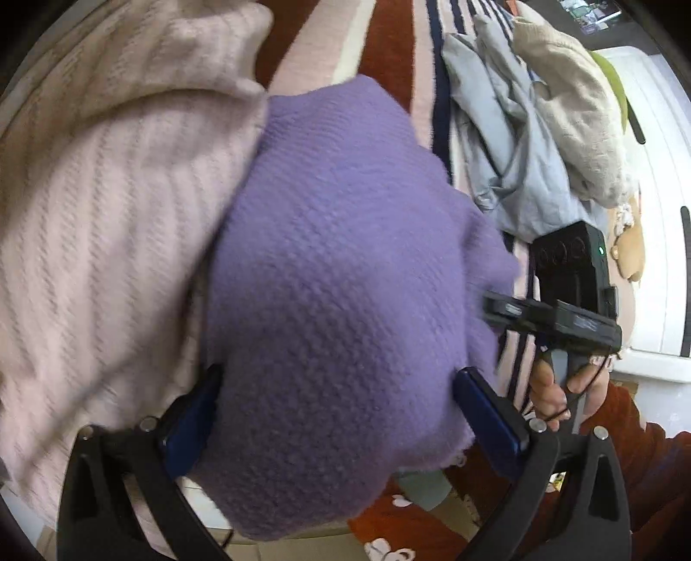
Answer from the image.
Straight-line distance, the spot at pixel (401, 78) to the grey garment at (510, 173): 16 centimetres.
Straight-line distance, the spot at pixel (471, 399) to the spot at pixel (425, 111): 28 centimetres.
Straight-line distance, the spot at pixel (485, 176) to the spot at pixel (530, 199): 6 centimetres.
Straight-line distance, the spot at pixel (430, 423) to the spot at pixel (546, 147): 33 centimetres.
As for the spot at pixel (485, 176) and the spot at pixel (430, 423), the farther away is the spot at pixel (485, 176).
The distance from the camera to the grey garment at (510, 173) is 23 centimetres.
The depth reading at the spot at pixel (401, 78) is 22 centimetres.
